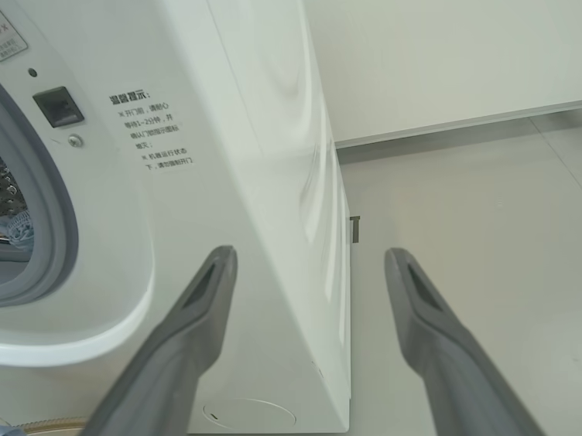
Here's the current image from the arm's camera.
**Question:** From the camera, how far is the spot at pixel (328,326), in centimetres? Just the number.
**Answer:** 39.0

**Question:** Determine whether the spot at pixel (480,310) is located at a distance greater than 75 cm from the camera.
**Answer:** no

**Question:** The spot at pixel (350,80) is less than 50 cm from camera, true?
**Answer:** no

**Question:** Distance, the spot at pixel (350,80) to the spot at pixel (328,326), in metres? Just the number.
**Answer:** 0.502

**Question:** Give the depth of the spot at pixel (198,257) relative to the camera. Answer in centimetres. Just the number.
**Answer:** 24.9

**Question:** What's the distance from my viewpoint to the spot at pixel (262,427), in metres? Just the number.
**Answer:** 0.433

